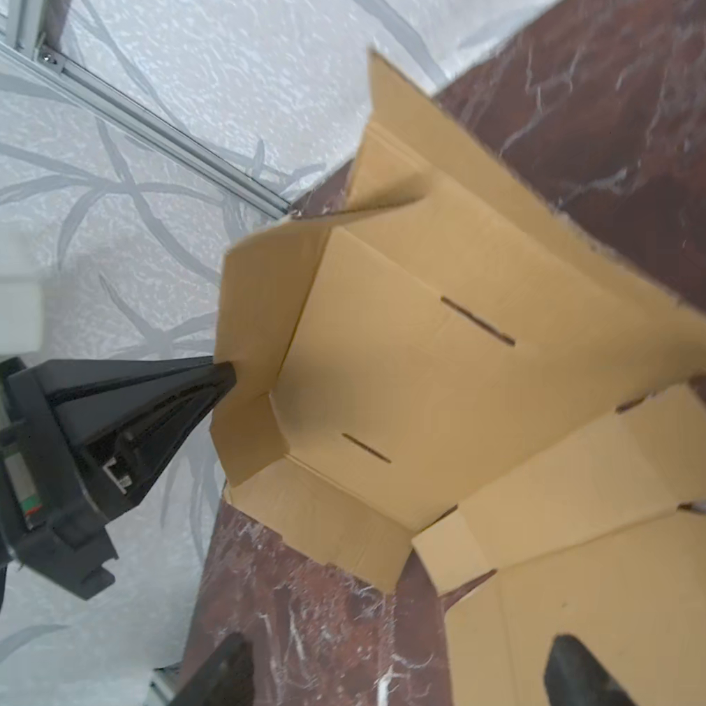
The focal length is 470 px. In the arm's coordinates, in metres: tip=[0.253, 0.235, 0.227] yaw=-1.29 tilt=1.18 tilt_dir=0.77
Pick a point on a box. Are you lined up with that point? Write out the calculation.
Box: pixel (459, 404)
Where the gripper would land, going straight down: (700, 653)
Gap right in the picture ≈ -0.067 m
Gap up in the picture ≈ 0.112 m
Picture right, in the arm's axes = (cos(yaw), sin(yaw)) = (cos(-1.29), sin(-1.29)) = (0.277, -0.961)
Picture up, in the arm's axes = (-sin(yaw), cos(yaw)) = (0.961, 0.277)
Move = gap right × picture right + gap up × picture up = -0.067 × (0.277, -0.961) + 0.112 × (0.961, 0.277) = (0.089, 0.095) m
Goal = tip + move = (0.253, 0.235) + (0.089, 0.095) = (0.342, 0.330) m
Length of the move = √(0.089² + 0.095²) = 0.130 m
Lined up (within 0.02 m)? 0.130 ≥ 0.02, so no
